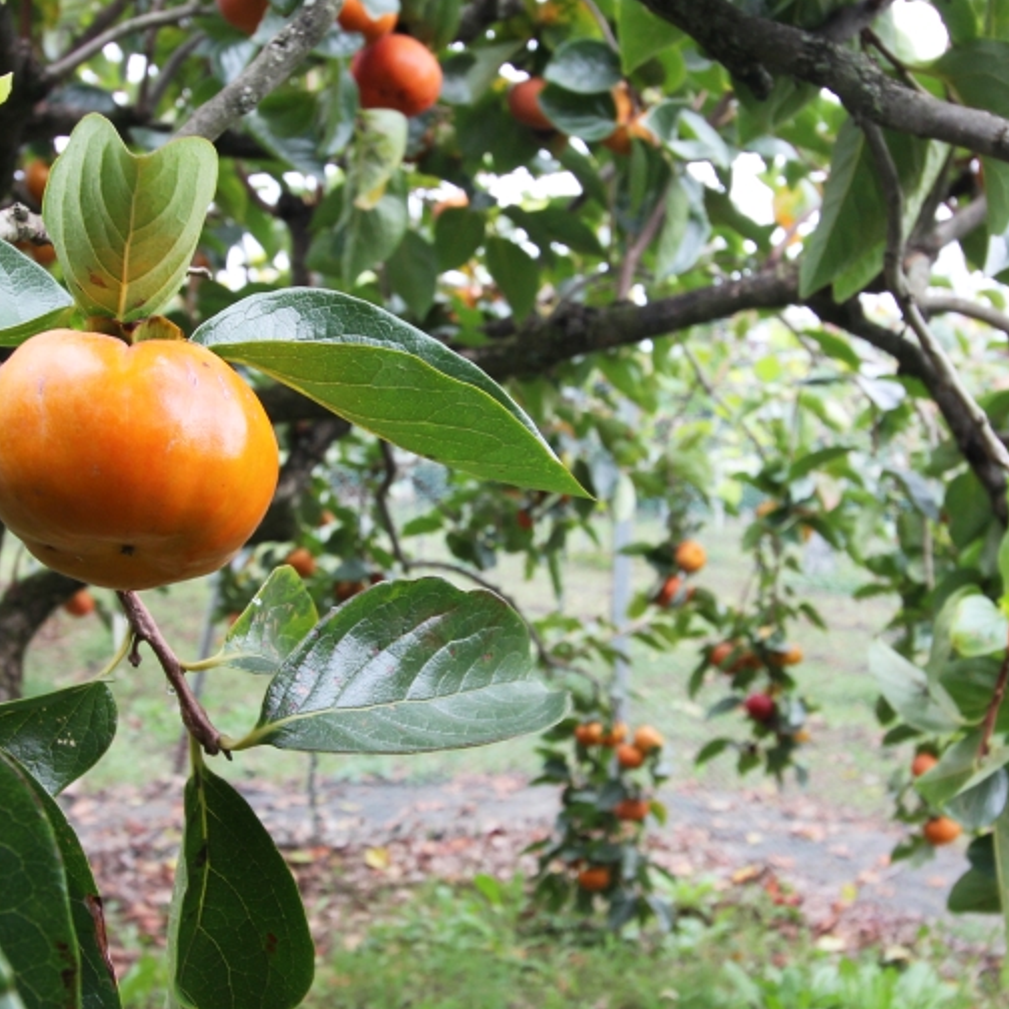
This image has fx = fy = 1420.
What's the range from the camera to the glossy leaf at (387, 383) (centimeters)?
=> I'd estimate 32.5 cm.
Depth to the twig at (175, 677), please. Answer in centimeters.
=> Roughly 37.0 cm from the viewpoint.
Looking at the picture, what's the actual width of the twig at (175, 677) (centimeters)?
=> The twig at (175, 677): about 0.4 cm.
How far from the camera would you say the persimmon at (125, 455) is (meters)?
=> The persimmon at (125, 455) sits about 0.331 m away.
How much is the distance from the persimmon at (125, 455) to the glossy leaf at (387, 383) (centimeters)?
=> They're about 6.4 cm apart.
